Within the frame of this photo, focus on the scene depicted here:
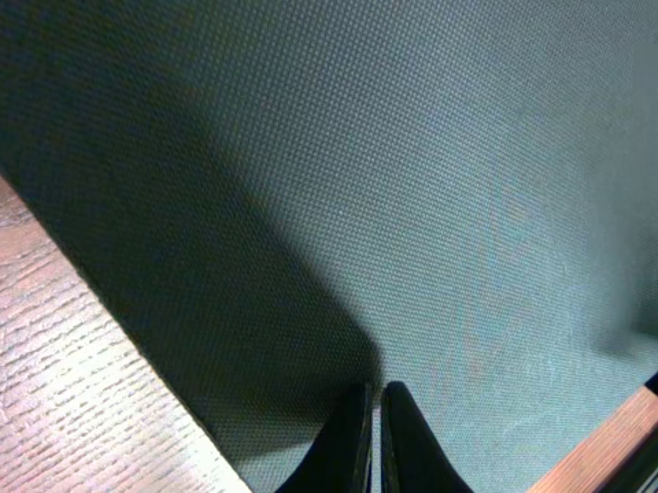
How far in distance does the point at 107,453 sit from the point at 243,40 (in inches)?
5.99

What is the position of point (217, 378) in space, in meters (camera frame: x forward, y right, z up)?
(0.088, -0.021, -0.025)

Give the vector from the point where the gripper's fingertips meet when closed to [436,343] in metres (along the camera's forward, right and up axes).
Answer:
(0.008, 0.017, 0.011)

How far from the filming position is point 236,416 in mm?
91

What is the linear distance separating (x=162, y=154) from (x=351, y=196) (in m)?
0.035

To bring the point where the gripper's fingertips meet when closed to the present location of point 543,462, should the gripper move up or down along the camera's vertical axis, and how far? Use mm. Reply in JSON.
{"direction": "down", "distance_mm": 34}

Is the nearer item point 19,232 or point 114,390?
point 19,232

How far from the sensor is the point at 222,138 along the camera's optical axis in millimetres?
80

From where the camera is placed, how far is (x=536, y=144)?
10.4 centimetres

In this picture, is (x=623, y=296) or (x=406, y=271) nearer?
(x=406, y=271)

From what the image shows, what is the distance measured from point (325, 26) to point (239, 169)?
31mm

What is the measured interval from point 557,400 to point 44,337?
158mm

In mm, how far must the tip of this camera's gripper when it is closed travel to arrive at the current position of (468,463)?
43

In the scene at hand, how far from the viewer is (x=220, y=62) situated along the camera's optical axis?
0.254 feet

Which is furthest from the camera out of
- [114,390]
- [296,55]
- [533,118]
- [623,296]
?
[114,390]

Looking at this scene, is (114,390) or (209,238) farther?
(114,390)

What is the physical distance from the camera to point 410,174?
0.309 ft

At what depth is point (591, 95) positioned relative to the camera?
0.347 ft

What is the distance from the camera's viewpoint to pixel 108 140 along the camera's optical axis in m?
0.076

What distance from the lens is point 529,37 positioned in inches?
3.83

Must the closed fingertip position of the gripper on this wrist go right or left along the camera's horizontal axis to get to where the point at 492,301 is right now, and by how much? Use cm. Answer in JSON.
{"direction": "right", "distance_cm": 3.2}

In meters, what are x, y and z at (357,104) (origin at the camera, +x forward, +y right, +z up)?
(0.087, 0.006, 0.028)

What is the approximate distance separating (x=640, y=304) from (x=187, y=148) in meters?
0.141

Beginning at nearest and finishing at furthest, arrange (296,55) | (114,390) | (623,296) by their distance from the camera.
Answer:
(296,55), (623,296), (114,390)

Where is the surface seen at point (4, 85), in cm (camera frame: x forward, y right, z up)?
(7.1, -4.8, 2.4)

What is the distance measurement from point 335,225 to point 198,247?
2.6cm

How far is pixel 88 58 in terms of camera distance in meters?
0.073
